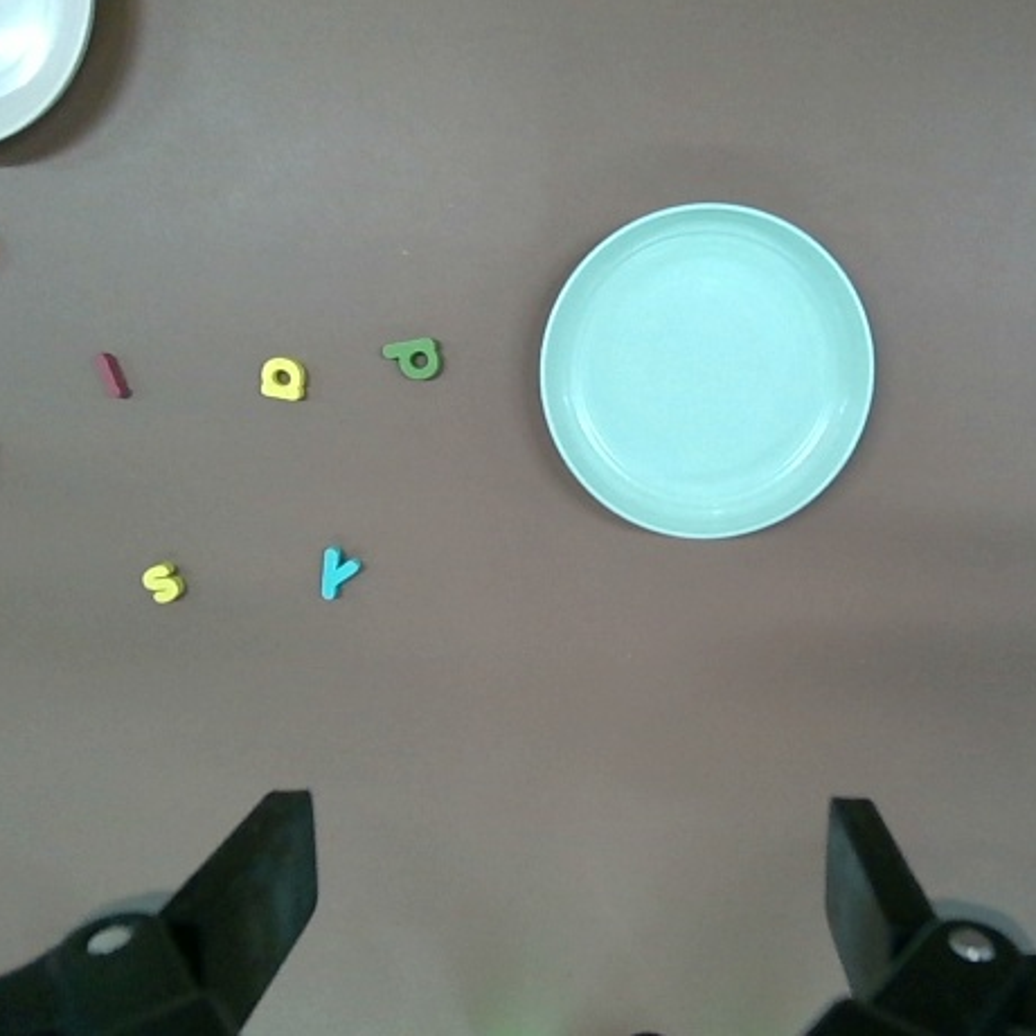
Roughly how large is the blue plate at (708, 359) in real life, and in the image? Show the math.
Real size ≈ 19.8 cm
Edges: (707, 206), (707, 537)
Size in the image = 537 - 206 = 331 px
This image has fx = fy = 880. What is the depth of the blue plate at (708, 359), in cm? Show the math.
Distance from the camera = focal length × real size / size in the image = 880 × 19.8 / 331 = 52.6 cm
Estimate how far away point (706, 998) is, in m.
0.64
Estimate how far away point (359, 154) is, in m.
0.52
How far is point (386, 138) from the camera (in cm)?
51.6
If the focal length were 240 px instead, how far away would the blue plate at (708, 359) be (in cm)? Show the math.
Distance from the camera = focal length × real size / size in the image = 240 × 19.8 / 331 = 14.4 cm
